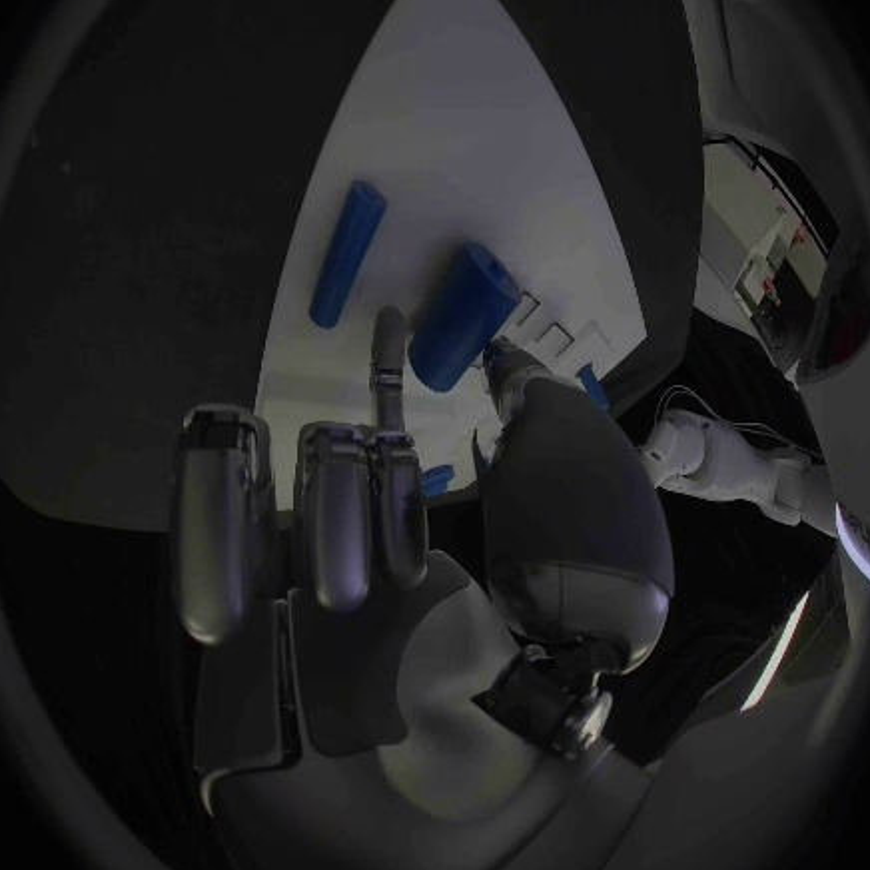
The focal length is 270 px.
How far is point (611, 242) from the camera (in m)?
0.139
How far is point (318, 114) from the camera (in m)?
0.067
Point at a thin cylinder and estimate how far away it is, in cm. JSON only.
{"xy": [350, 252], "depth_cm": 9.1}
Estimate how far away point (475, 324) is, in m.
0.117
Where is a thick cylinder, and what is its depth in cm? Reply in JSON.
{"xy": [461, 316], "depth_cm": 11.7}
